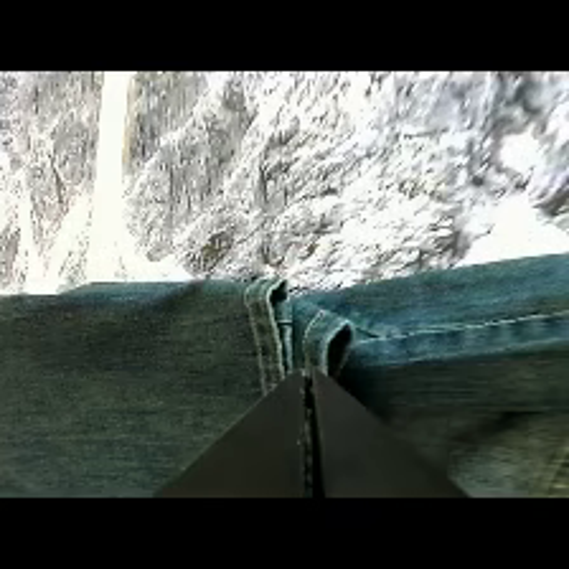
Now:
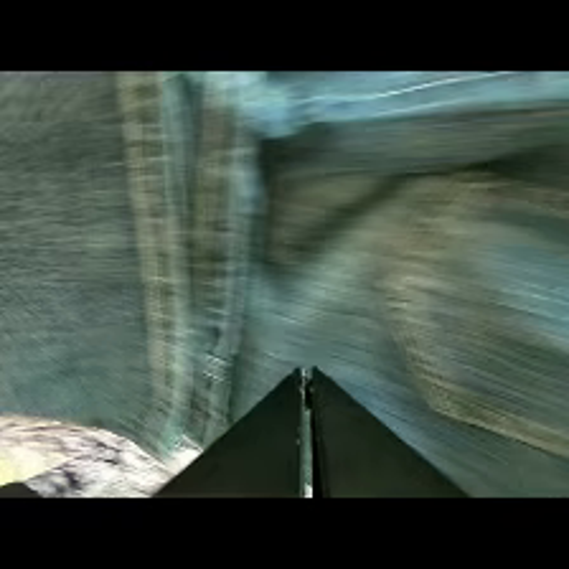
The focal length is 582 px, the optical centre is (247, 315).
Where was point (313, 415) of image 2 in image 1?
on the gripper
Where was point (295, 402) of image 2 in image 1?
on the gripper
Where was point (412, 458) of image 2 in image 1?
on the gripper
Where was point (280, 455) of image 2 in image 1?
on the gripper
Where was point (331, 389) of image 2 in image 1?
on the gripper
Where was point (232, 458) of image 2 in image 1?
on the gripper
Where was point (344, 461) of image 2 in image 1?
on the gripper
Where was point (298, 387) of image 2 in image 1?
on the gripper
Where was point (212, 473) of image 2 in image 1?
on the gripper
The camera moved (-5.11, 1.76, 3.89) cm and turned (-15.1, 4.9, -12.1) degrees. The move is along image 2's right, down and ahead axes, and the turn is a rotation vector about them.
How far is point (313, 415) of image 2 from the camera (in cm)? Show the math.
Match in image 1: it moves with the camera, so can't triangulate
Depth by eye ≈ 13.9 cm
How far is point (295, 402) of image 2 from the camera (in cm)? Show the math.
Match in image 1: it moves with the camera, so can't triangulate
Depth by eye ≈ 13.7 cm
